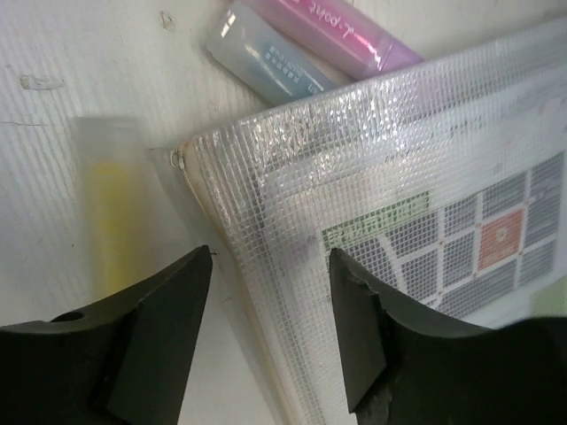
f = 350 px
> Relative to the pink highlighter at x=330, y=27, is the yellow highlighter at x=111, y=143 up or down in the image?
Down
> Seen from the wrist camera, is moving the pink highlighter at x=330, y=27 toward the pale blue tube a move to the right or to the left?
Left
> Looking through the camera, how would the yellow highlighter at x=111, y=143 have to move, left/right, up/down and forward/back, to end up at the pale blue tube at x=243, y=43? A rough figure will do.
53 mm to the right, 40 mm up and 0 mm forward
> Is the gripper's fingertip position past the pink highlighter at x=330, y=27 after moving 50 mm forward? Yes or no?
No
